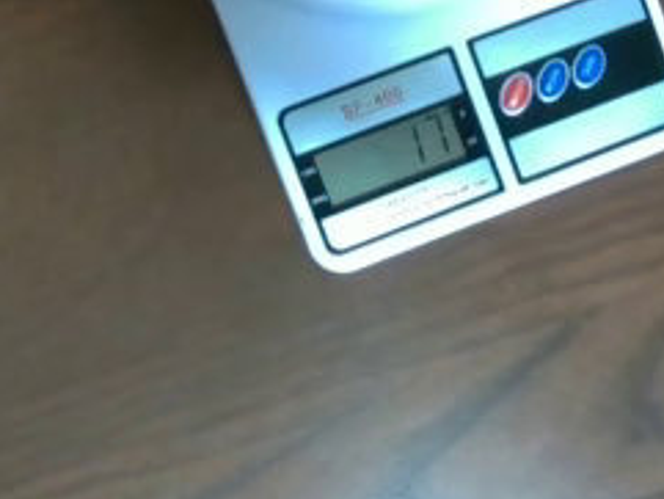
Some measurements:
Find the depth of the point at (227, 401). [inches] 13.0 in
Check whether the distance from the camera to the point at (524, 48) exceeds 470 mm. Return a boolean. false
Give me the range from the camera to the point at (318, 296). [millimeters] 334 mm
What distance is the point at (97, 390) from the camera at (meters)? 0.331 m
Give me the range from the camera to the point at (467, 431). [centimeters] 32.9 cm
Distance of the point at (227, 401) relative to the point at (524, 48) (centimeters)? 16.8 cm
